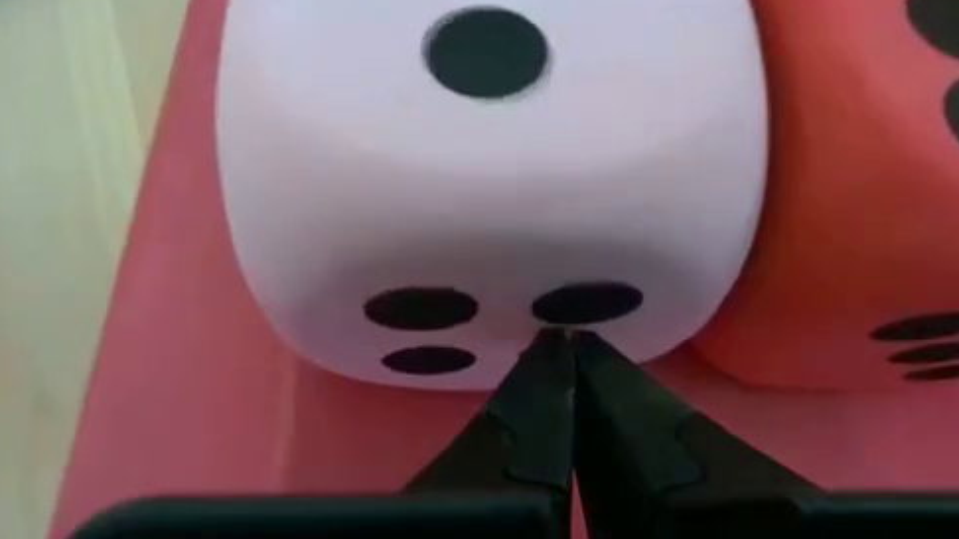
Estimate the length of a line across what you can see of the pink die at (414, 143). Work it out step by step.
Real size ~ 7.6 cm
Endpoints: (218, 143), (764, 143)
Size in pixels = 764 - 218 = 546 px
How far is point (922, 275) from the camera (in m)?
0.092
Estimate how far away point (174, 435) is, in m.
0.139
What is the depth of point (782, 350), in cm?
12.2
